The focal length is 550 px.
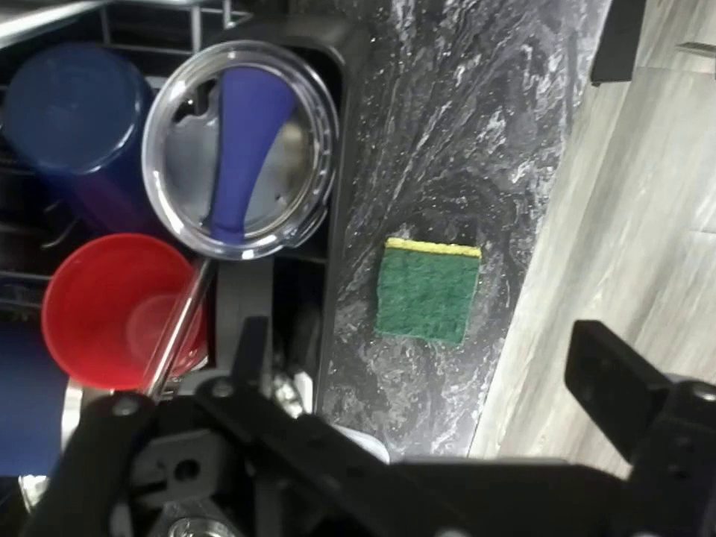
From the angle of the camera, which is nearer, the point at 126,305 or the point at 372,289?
the point at 126,305

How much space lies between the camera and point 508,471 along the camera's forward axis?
0.096 m

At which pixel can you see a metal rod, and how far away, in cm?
(177, 332), 23.5 cm

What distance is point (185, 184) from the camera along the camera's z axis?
219 millimetres

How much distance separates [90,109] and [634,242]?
137.0cm

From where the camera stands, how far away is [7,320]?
1.125 feet

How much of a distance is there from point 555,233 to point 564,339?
0.322 metres

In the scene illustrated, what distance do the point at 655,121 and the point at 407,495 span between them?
1340mm

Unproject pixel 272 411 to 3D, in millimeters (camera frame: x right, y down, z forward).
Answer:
(-17, 27, 104)

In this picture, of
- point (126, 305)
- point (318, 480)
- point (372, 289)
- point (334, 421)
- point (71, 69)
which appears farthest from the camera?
point (334, 421)

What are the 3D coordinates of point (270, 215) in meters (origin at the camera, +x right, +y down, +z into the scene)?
(-0.039, -0.023, 0.240)

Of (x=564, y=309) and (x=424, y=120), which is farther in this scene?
(x=564, y=309)

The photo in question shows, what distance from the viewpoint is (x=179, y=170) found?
0.711 feet

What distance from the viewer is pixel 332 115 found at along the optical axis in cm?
22.7

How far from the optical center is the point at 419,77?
0.360 m

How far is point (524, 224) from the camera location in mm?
401

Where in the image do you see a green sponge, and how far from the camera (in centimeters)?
(428,295), 42.1 centimeters

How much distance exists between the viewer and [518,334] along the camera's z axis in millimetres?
1508

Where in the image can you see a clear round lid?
[183, 161]

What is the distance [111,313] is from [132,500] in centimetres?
25.4
